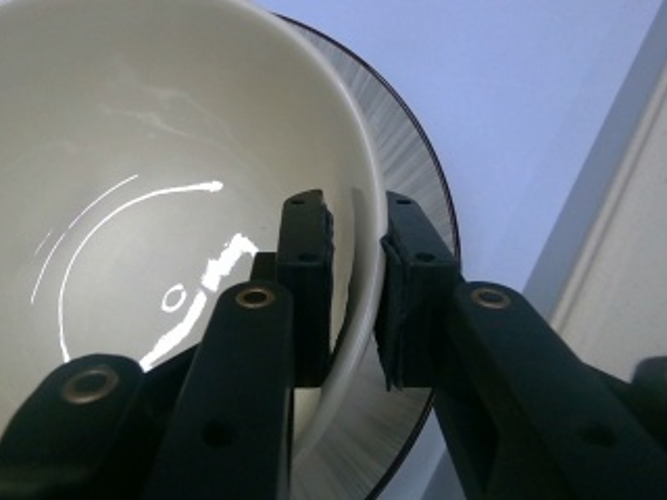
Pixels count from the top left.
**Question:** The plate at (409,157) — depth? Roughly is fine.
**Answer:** 14 cm

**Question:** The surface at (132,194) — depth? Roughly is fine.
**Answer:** 15 cm

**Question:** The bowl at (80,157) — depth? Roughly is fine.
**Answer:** 14 cm

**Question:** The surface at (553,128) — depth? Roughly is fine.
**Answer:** 17 cm

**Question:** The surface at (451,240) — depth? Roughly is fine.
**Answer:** 12 cm

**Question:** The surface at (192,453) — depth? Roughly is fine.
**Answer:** 4 cm

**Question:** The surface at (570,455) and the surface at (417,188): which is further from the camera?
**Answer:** the surface at (417,188)

